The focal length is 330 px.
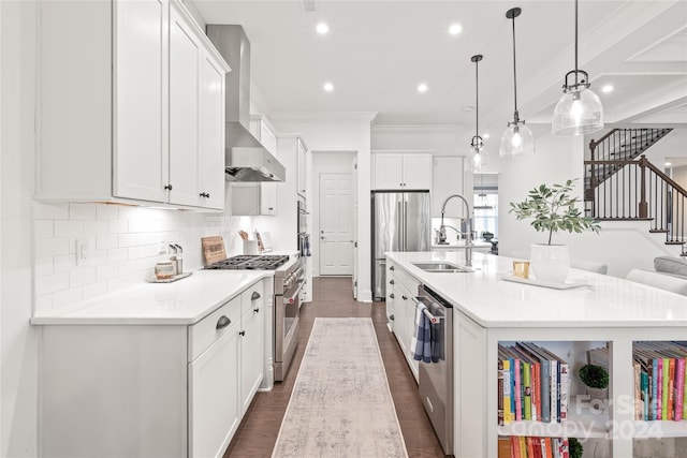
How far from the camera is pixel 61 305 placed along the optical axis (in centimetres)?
145

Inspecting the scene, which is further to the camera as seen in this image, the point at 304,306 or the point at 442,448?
the point at 304,306

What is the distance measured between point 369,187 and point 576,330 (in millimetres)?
4415

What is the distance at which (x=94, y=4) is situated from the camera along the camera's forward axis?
51.5 inches

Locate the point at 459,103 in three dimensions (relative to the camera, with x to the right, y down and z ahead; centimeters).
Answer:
(180, -194, 516)

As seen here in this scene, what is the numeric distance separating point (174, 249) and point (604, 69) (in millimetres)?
4408

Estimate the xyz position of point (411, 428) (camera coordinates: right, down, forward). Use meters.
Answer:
(0.42, 1.23, 2.06)

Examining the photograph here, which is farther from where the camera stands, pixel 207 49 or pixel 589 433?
pixel 207 49

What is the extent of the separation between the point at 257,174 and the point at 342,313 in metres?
2.43

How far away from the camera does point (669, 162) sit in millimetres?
8234

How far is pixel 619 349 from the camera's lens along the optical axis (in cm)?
128

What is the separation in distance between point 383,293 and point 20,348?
4.76 metres

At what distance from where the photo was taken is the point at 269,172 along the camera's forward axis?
9.21 feet

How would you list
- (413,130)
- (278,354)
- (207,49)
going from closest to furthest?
(207,49)
(278,354)
(413,130)

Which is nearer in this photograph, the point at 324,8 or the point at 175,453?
the point at 175,453

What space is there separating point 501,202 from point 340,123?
13.7 ft

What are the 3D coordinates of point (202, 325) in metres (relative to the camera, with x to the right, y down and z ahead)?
(-0.60, 0.41, 1.43)

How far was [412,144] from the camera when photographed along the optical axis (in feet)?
21.0

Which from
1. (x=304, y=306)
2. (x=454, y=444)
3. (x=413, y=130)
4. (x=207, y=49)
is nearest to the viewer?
(x=454, y=444)

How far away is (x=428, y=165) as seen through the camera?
5719 millimetres

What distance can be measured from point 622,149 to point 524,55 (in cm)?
494

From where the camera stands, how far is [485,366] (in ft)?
4.30

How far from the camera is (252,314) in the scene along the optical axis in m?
2.22
